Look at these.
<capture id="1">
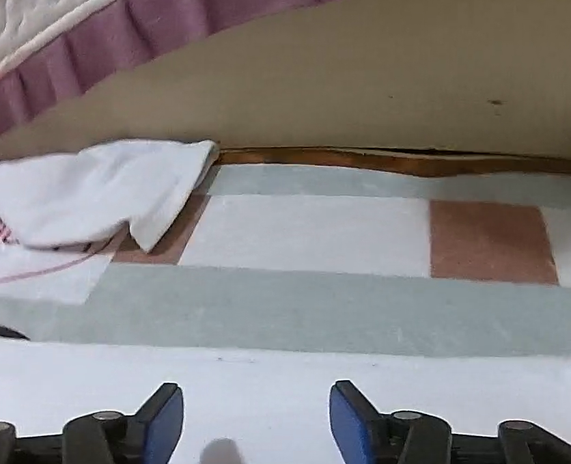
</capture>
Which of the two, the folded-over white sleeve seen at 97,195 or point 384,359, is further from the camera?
folded-over white sleeve seen at 97,195
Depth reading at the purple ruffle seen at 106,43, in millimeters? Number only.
323
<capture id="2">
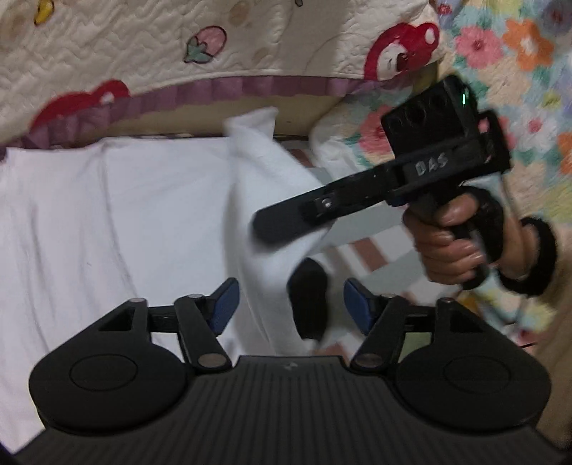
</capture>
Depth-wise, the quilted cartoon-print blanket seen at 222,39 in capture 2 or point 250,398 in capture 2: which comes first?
point 250,398 in capture 2
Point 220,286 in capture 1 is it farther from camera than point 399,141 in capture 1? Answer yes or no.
No.
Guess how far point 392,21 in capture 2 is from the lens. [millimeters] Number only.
443
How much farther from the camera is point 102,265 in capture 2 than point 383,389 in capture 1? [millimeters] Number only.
60
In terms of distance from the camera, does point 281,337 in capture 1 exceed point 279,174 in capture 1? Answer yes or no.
No.
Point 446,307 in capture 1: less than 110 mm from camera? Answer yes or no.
No.
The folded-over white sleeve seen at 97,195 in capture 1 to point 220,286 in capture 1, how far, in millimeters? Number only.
129
